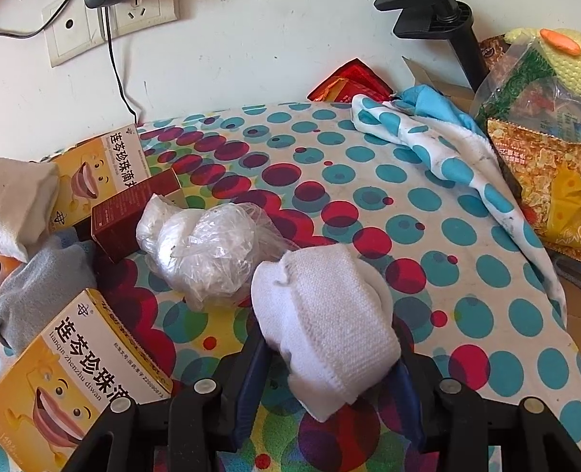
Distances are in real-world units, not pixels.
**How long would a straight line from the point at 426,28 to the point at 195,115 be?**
Roughly 250mm.

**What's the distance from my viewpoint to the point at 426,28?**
Roughly 198mm.

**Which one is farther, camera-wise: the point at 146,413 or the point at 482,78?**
The point at 482,78.

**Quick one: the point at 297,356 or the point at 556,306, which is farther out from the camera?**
The point at 556,306.

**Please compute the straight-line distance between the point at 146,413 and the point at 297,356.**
Roughly 51mm.

